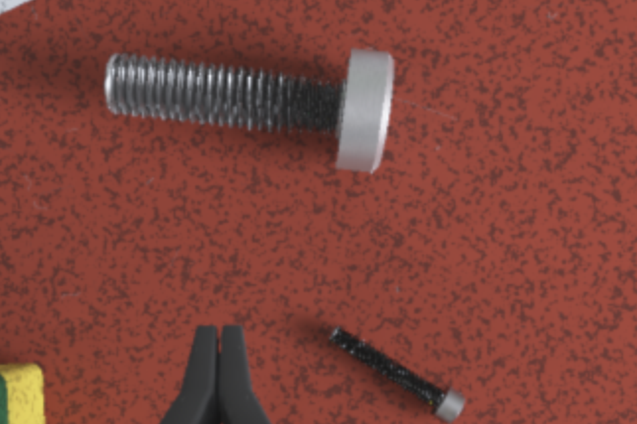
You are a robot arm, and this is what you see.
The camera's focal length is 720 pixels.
Does reaching the bolt at pixel 403,375 mean moving the hand left or right?
right

remaining TCP advance to the bolt at pixel 263,99 in m?
0.063

What is the depth gap between the gripper fingertips and the bolt at pixel 403,375, along the approach direction only in m?
0.024

